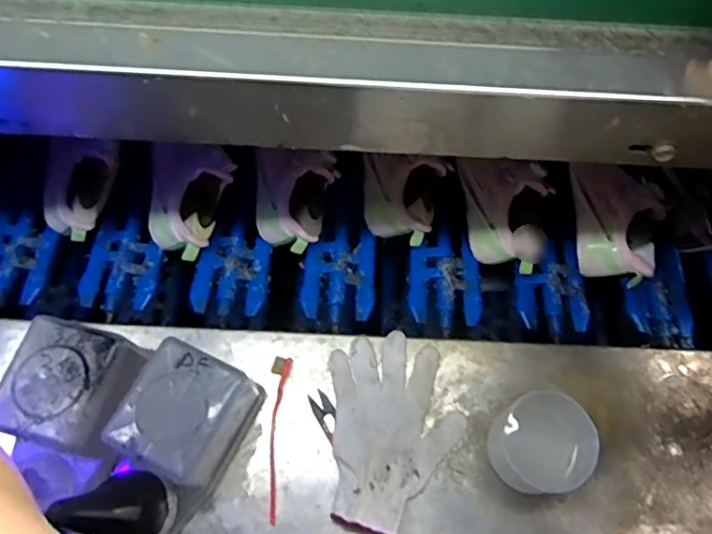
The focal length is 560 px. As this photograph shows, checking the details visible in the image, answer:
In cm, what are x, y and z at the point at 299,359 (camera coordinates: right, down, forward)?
(-6.5, 10.8, 66.7)

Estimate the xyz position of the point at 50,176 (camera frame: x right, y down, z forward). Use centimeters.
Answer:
(-40.0, -12.0, 74.6)

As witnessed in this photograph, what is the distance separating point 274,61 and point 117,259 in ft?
1.605

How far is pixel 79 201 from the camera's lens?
0.712 meters

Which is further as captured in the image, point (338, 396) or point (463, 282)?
point (463, 282)

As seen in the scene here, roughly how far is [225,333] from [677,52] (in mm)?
544

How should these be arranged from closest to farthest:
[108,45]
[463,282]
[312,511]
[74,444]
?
[108,45] < [74,444] < [312,511] < [463,282]

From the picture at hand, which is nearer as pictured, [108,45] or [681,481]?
[108,45]

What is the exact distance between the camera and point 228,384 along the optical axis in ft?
1.847

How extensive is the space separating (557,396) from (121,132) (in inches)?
18.67

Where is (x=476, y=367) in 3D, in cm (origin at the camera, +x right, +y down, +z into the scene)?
(14.4, 11.8, 66.6)

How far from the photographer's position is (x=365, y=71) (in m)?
0.347

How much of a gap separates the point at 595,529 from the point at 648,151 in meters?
0.412

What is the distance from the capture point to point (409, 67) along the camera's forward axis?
0.350m

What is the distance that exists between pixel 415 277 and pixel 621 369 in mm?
272

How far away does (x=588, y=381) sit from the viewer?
656mm

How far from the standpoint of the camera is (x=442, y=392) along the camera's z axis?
65.4cm

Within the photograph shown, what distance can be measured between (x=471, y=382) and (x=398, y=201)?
247mm

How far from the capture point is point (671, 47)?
14.48 inches

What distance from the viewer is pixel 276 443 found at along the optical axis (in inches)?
24.89

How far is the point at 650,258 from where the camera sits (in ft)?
2.287

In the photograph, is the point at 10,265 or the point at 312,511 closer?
the point at 312,511

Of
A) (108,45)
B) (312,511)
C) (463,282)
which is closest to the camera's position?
(108,45)
